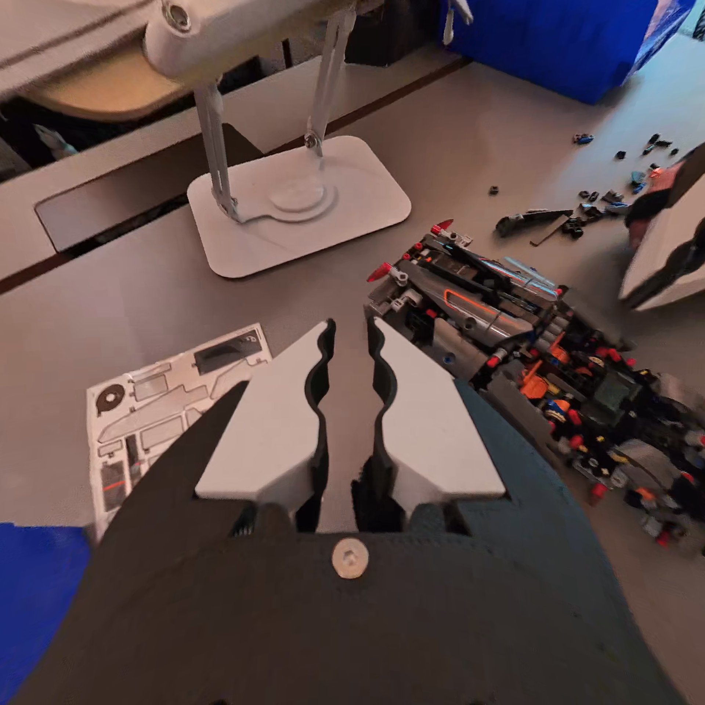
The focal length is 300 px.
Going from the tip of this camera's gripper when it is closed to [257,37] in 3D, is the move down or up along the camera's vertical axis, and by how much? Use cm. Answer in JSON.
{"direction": "up", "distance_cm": 16.6}

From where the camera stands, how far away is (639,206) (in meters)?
0.237

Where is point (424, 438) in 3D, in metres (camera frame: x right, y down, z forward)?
(0.018, 0.022, 0.075)

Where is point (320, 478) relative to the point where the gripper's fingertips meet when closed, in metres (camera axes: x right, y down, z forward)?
(-0.008, 0.048, -0.077)

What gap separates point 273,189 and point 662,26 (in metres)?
0.566

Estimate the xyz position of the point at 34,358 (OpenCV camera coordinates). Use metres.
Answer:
(-0.279, 0.005, 0.260)

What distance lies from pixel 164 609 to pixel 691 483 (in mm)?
264

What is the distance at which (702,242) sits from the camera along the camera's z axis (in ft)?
0.710

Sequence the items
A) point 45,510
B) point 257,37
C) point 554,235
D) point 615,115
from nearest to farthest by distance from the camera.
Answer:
point 257,37 → point 45,510 → point 554,235 → point 615,115

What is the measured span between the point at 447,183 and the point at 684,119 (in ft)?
1.143

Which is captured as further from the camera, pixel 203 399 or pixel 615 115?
pixel 615 115

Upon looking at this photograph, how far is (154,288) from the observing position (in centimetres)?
29.0

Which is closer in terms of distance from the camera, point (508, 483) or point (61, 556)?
point (508, 483)

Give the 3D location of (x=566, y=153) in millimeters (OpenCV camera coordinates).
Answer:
(264, -246, 366)

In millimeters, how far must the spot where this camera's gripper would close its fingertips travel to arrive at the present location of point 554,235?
287

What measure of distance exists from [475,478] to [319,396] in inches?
2.29

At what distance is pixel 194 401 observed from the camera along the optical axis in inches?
9.52

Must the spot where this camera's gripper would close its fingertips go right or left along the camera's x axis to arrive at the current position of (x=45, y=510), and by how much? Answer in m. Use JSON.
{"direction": "left", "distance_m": 0.217}

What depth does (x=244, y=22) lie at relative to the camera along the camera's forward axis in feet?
0.514

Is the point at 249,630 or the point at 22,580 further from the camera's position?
the point at 22,580

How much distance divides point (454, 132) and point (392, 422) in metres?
0.453

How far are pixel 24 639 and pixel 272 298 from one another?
246mm

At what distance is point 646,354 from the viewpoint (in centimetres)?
25.5

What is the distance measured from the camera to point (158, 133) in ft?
1.301

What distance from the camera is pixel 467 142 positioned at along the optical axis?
0.379 metres

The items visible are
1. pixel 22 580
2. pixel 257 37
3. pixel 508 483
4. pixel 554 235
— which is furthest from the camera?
pixel 554 235

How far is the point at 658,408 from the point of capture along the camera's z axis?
0.201m
